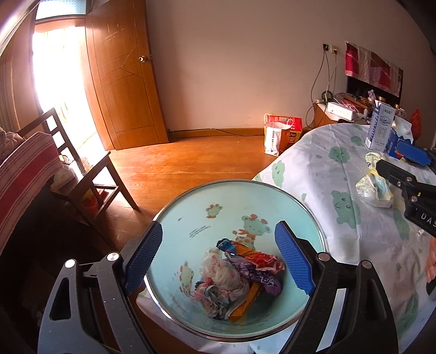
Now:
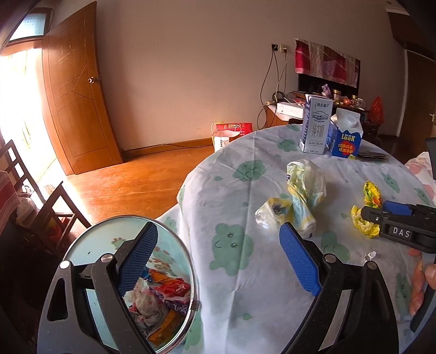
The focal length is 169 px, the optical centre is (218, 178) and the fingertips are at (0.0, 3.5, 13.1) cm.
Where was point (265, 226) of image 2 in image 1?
[365, 195]
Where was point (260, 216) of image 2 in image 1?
[359, 188]
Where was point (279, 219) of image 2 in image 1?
[376, 189]
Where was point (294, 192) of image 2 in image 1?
[377, 174]
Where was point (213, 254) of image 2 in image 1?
[337, 212]
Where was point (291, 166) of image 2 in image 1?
[369, 156]
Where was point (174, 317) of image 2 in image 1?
[256, 291]
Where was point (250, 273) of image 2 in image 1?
[363, 227]
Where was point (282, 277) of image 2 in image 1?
[380, 232]
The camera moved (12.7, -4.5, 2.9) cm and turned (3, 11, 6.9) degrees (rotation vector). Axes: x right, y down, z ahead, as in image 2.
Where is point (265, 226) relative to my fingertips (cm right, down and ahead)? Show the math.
Same point in image 1: (365, 195)
Lens distortion: too large to triangulate
Depth: about 18.4 cm
Right of the camera: about 5.4 cm
Down from the camera: about 5.5 cm
Offset = (right, down, depth) - fingertips = (5.4, 5.5, 18.4) - (0.0, 3.5, 13.1) = (5.4, 2.0, 5.3) cm
Is that point where the fingertips would close? no
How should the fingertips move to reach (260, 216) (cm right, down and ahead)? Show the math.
Same point in image 1: (359, 188)
Lens distortion: too large to triangulate
Depth: about 19.5 cm
Right of the camera: about 5.0 cm
Down from the camera: about 4.6 cm
Offset = (right, down, depth) - fingertips = (5.0, 4.6, 19.5) - (0.0, 3.5, 13.1) = (5.0, 1.1, 6.4) cm
Is that point where the fingertips would close? no
